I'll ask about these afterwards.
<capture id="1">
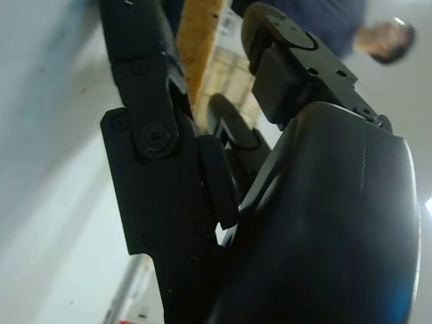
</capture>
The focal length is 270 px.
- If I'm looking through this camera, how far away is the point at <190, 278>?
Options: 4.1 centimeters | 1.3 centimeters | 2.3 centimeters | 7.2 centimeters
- 7.2 centimeters
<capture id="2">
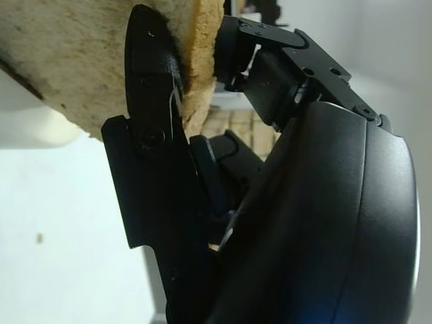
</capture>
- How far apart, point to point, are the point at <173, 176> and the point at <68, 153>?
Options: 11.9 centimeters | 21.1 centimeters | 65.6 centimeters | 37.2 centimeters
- 37.2 centimeters
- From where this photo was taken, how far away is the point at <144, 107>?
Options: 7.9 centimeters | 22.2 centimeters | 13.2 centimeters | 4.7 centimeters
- 7.9 centimeters
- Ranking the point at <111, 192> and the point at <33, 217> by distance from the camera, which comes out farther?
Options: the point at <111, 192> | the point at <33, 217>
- the point at <111, 192>
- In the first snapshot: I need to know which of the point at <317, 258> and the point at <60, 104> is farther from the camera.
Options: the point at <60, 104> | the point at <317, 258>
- the point at <60, 104>
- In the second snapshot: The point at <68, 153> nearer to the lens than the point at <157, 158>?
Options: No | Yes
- No
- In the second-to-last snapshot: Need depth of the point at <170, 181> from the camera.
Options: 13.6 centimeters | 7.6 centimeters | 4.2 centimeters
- 7.6 centimeters
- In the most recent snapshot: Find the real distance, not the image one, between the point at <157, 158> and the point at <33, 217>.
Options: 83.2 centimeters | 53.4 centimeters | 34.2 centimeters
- 34.2 centimeters
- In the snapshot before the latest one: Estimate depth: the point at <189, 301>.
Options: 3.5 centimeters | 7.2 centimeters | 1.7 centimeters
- 7.2 centimeters
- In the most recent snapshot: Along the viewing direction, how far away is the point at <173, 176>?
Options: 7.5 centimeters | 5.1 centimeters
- 7.5 centimeters
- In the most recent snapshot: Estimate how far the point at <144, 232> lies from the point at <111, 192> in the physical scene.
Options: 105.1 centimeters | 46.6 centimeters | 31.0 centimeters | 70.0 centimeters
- 46.6 centimeters
